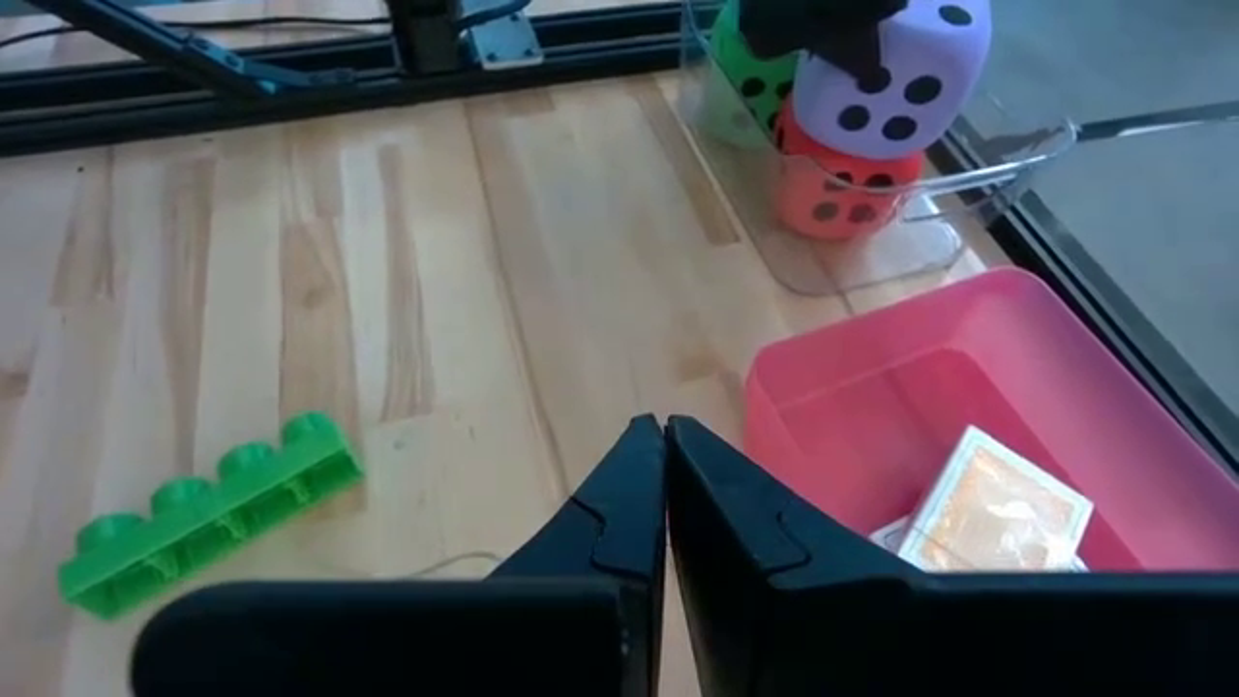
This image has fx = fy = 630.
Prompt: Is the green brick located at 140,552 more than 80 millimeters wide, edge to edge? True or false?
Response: False.

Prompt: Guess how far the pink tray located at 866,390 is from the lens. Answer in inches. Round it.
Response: 15 inches.

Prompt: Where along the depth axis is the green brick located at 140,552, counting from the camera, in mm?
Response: 279 millimeters.

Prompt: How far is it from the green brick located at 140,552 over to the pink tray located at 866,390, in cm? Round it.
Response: 38 centimeters.

